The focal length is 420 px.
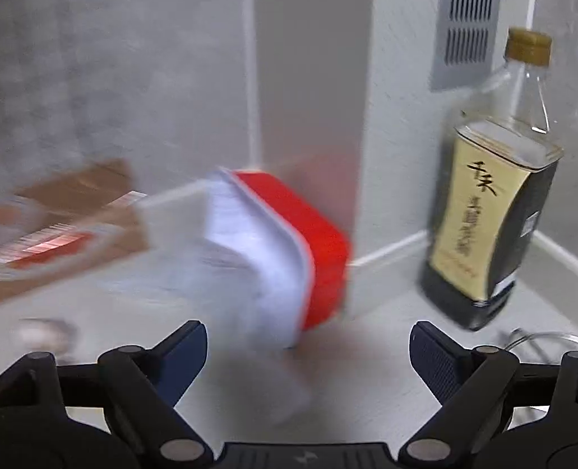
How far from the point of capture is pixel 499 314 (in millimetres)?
356

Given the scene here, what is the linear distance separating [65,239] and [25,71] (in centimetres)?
17.7

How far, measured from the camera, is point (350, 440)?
0.275m

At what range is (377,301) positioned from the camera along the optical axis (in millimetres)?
373

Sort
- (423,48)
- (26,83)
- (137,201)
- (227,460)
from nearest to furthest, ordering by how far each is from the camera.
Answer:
1. (227,460)
2. (423,48)
3. (26,83)
4. (137,201)

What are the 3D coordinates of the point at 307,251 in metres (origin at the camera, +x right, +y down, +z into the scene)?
(0.013, 0.012, 0.300)

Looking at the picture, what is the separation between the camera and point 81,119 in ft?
1.154

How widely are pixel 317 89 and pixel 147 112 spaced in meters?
0.171

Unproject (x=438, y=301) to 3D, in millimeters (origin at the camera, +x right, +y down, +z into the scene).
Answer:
(139, 63, 371)

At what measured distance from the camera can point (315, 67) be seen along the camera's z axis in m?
0.320

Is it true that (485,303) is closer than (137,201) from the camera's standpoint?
Yes

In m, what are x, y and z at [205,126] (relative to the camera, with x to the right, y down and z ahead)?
(-0.088, -0.113, 0.423)

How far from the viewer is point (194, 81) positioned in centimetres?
39.0

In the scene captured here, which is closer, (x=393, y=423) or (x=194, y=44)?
(x=393, y=423)

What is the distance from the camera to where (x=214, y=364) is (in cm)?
33.1

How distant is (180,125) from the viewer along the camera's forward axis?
1.341 feet

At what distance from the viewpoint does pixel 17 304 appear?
1.230ft

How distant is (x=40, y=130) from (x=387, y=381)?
14.93 inches

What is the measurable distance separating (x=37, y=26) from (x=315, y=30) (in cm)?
24.1

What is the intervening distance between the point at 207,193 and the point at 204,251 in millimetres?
66

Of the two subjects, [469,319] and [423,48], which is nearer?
[423,48]

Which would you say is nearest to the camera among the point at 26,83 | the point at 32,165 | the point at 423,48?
the point at 423,48

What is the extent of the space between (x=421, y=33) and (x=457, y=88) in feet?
0.207
